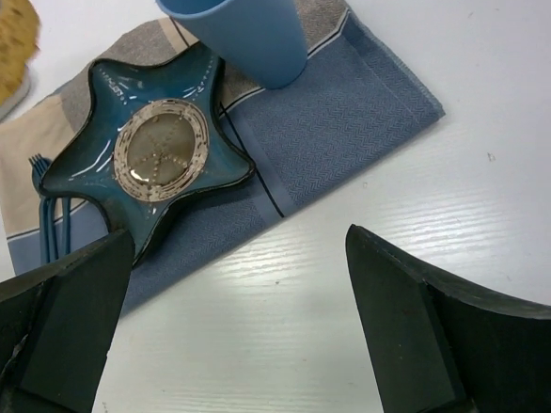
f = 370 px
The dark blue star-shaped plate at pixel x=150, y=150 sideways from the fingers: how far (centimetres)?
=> Left: 9.1 centimetres.
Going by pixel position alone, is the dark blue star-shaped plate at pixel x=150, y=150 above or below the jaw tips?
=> Above.
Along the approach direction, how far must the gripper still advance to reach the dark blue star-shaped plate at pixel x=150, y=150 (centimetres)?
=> ~18.0 centimetres.
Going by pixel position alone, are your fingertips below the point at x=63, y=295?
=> No.
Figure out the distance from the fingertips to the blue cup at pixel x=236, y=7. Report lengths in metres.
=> ~0.150 metres.
